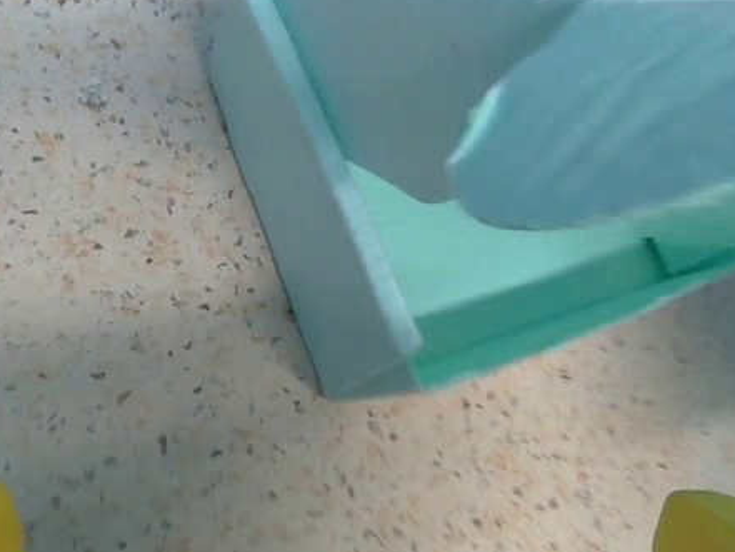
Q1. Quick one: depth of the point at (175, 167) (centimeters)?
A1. 17.5 centimeters

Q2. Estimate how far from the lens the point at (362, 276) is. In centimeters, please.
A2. 14.1 centimeters

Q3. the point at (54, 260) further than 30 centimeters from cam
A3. No

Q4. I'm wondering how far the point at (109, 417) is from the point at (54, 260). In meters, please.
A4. 0.040 meters

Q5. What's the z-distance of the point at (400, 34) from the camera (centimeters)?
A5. 11.8 centimeters

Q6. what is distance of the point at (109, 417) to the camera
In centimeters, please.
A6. 14.5 centimeters

